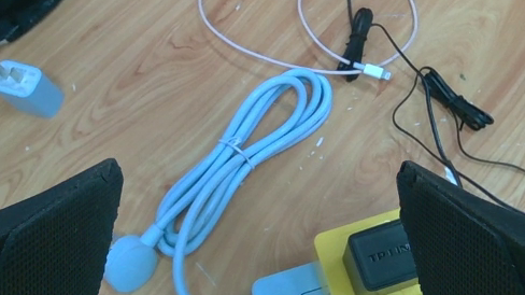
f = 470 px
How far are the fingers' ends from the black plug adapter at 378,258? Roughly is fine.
approximately 90 mm

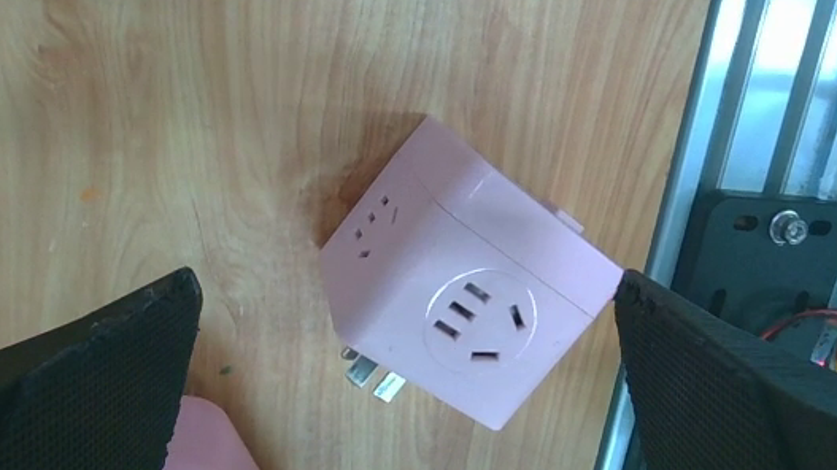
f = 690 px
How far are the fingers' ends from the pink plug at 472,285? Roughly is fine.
approximately 30 mm

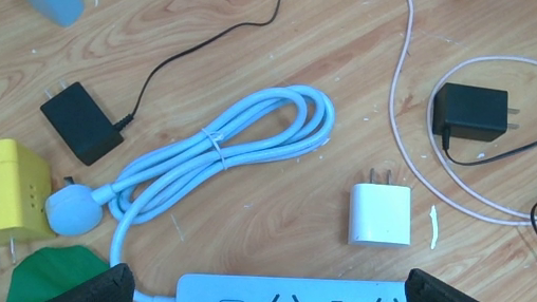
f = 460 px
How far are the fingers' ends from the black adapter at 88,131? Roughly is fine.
approximately 232 mm

